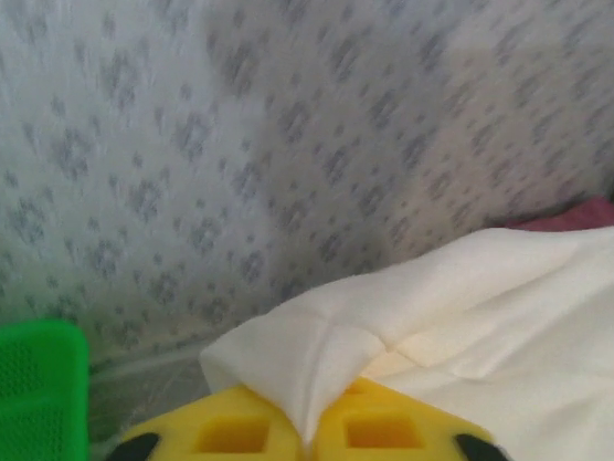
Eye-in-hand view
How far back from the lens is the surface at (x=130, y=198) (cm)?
46.3 cm
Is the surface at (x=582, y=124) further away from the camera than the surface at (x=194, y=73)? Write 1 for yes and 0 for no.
1
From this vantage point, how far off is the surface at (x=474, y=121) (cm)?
59.8 cm
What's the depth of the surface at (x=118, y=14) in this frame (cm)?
37.0 cm
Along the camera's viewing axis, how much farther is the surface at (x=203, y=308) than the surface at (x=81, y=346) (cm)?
12.2 cm
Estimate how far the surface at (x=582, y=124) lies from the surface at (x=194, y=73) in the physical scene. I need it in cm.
61.5 cm
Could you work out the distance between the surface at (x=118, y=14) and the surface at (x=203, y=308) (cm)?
36.8 cm
